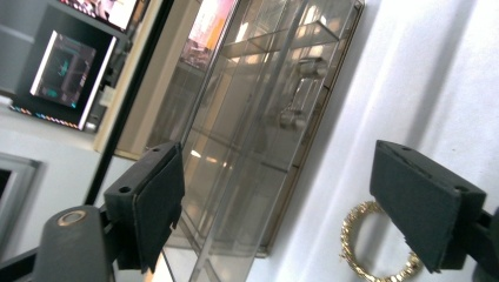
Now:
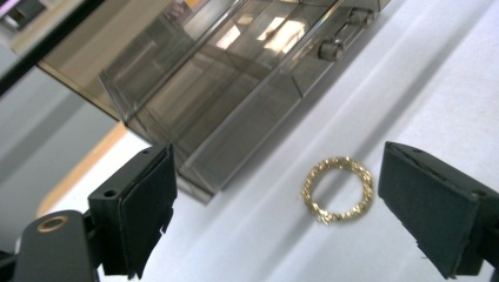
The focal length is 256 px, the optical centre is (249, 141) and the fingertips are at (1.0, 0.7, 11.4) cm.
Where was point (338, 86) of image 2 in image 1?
[347, 108]
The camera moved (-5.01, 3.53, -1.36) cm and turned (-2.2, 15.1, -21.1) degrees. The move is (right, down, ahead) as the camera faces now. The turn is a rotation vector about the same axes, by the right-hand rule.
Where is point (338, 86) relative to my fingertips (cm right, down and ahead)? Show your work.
Same point in image 1: (347, 108)
Lens distortion: small
With the camera's turn undone = (347, 108) rotated by (2.2, -15.1, 21.1) degrees = (283, 124)
Parallax in x = 283 - 338 = -55 px
Pixels from centre = 283 - 249 = 34 px
Depth = (focal length · move right - pixels from centre · move ahead) / parallax = (256 · (-5.01) - 34 · (-1.36)) / (-55) = (-1282.56 - (-46.24)) / (-55) = -1236.32 / (-55) = 22.5 cm
Right of the camera = (x - centre x) · depth / focal length = (338 - 249) · 22.5 / 256 = 7.8 cm
Down from the camera = (y - centre y) · depth / focal length = (86 - 141) · 22.5 / 256 = -4.8 cm
Offset = (right, down, depth) - fingertips = (7.8, -4.8, 22.5) - (1.0, 0.7, 11.4) = (6.8, -5.5, 11.1) cm
Would closing now pinch that exact spot? no
